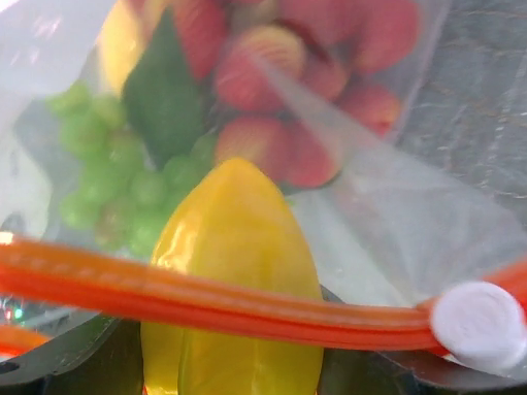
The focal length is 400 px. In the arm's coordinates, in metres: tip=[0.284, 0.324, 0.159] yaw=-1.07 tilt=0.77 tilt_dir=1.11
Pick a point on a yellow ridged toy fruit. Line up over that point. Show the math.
Yellow ridged toy fruit: pixel (233, 382)
Going straight down, the gripper lands at: (230, 289)
Offset right in the picture ≈ 0.024 m
Offset up in the picture ≈ -0.006 m
Picture right, in the arm's axes = (cos(yaw), sin(yaw)) = (cos(-1.07), sin(-1.07)) = (0.480, -0.877)
Picture up, in the arm's axes = (-sin(yaw), cos(yaw)) = (0.877, 0.480)
Move = offset right × picture right + offset up × picture up = 0.024 × (0.480, -0.877) + (-0.006) × (0.877, 0.480) = (0.006, -0.024) m
New position = tip + move = (0.284, 0.324) + (0.006, -0.024) = (0.290, 0.300) m
Distance to move = √(0.006² + (-0.024)²) = 0.025 m
Lined up before moving (within 0.02 m)? 0.025 ≥ 0.02, so no
